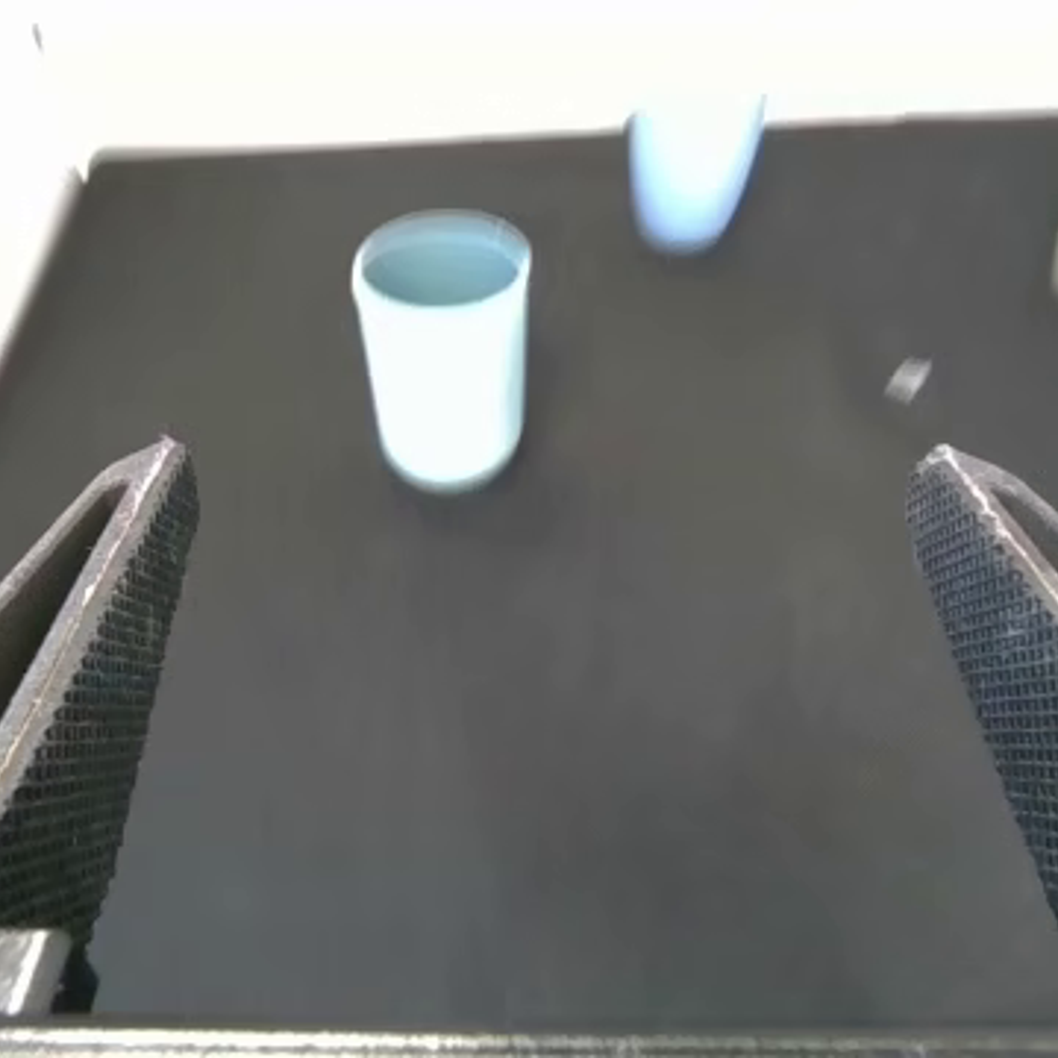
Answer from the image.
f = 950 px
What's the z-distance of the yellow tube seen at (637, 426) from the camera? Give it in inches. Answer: No yellow tube visible.
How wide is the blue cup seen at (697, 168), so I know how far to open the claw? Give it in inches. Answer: 2.6
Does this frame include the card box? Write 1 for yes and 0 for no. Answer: 0
